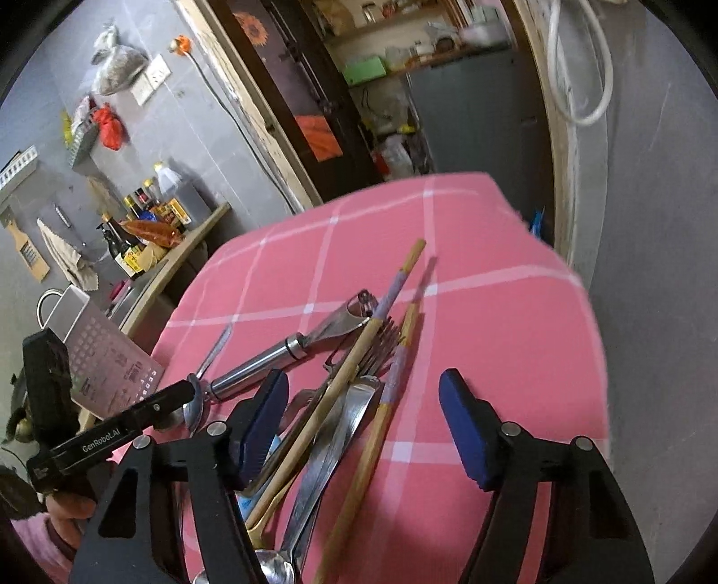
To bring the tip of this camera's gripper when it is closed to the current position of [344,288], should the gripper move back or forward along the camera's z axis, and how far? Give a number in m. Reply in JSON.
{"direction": "forward", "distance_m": 0.088}

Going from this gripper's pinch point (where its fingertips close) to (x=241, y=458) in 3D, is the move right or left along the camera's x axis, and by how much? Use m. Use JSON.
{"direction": "left", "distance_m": 0.036}

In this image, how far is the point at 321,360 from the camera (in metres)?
0.183

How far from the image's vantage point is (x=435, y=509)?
8.6 cm

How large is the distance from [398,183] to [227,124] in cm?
57.4

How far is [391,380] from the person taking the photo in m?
0.135

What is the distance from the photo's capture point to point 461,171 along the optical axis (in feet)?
2.963

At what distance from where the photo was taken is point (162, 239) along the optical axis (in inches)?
25.54

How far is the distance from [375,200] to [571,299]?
0.678ft

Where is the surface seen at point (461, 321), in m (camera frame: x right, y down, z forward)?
(0.057, 0.010, 0.149)

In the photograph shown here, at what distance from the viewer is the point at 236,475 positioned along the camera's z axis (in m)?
0.062

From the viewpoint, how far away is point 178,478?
0.059 m

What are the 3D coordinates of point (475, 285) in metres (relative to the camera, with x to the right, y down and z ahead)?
(0.071, -0.011, 0.159)

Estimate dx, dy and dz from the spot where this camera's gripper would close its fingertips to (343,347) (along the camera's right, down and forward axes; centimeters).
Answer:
(-1.2, -0.8, 4.6)

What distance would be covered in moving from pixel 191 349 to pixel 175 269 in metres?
0.409

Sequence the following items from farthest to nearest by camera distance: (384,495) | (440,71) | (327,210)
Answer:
1. (440,71)
2. (327,210)
3. (384,495)

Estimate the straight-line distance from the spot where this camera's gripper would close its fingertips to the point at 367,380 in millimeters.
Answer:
10

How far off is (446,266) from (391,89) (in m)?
1.815

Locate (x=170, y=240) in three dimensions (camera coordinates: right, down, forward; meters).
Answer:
(-0.566, -0.187, 0.670)

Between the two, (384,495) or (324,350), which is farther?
(324,350)

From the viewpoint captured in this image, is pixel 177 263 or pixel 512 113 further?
pixel 512 113

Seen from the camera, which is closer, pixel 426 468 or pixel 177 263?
pixel 426 468

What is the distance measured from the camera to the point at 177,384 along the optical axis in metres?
0.171

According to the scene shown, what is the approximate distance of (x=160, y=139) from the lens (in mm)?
569

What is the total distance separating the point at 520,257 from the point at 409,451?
0.437 ft

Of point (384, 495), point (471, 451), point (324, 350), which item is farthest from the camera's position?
point (324, 350)

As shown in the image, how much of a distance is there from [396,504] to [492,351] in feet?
0.281
